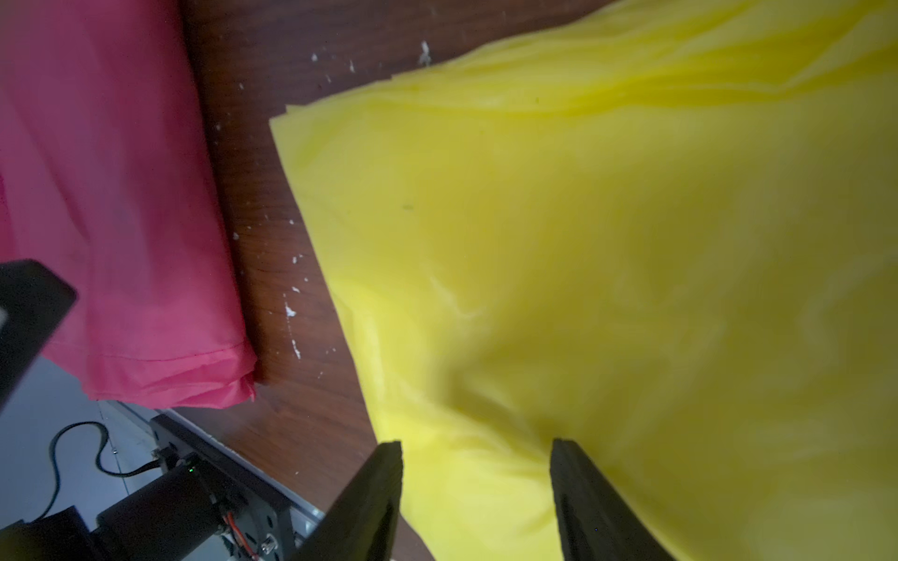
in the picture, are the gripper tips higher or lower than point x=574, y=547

Higher.

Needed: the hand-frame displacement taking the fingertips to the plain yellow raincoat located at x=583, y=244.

Right by 30 millimetres, up by 57 millimetres and forward by 22 millimetres.

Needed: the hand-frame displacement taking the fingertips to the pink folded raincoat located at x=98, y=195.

Left by 187 millimetres, up by 53 millimetres and forward by 96 millimetres.

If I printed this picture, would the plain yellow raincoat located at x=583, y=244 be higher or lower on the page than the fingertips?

Higher.

